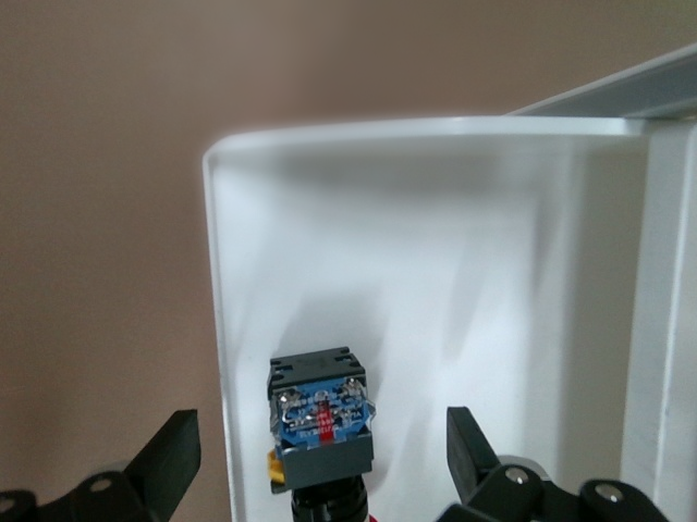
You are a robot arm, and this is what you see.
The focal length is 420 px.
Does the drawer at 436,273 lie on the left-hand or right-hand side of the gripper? Right
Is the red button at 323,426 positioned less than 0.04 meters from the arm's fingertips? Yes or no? Yes
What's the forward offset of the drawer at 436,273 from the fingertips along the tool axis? ~0.014 meters
